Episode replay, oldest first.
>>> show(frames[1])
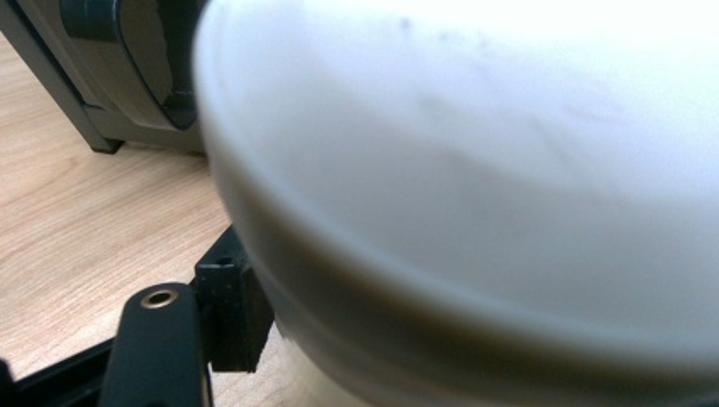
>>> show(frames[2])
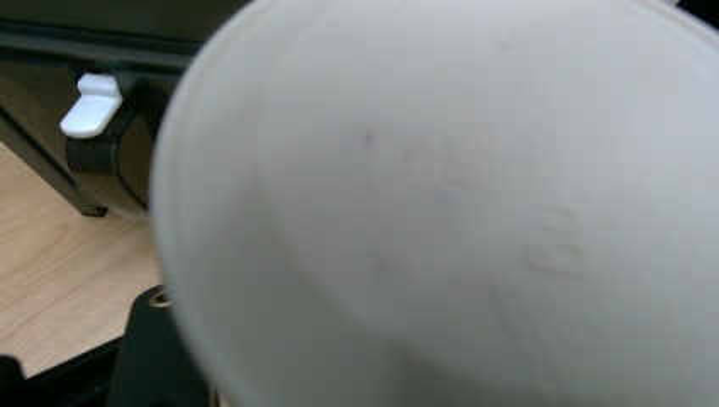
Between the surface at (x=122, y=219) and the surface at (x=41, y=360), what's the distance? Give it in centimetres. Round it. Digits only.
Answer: 9
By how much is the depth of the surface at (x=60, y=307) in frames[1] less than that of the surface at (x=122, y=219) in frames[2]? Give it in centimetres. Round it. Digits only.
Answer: 7
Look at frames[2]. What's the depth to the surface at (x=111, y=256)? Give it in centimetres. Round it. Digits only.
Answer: 23
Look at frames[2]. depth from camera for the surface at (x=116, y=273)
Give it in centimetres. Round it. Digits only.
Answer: 23
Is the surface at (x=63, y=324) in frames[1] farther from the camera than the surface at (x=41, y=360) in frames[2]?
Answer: nope
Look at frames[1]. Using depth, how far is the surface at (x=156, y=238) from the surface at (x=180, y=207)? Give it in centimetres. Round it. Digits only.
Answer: 2
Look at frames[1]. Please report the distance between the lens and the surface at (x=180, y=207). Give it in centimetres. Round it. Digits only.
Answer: 21
